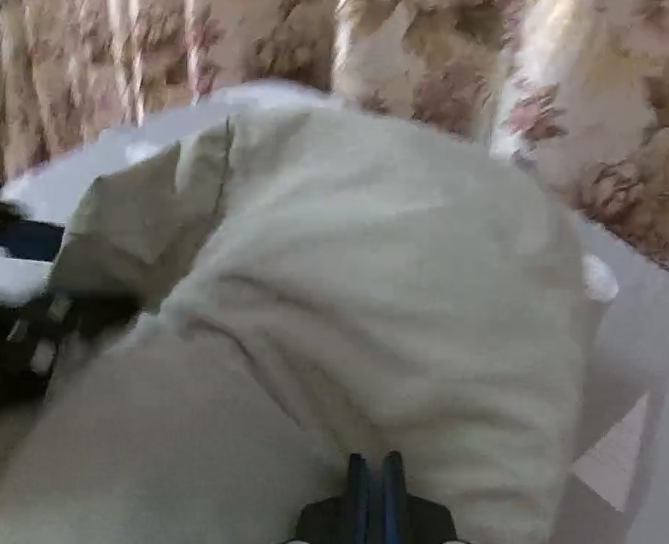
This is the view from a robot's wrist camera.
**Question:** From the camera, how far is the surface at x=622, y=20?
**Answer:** It's roughly 9.9 in from the lens.

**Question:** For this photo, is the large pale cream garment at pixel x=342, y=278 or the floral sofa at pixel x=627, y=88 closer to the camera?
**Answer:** Should be the large pale cream garment.

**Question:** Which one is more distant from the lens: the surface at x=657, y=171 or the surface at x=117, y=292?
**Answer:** The surface at x=657, y=171 is the more distant one.

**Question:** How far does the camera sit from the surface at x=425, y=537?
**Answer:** Close to 3.0 in.

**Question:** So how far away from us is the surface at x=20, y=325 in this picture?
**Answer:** Looks like 4.9 in.

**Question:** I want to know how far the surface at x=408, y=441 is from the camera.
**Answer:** Somewhere near 4.7 in.

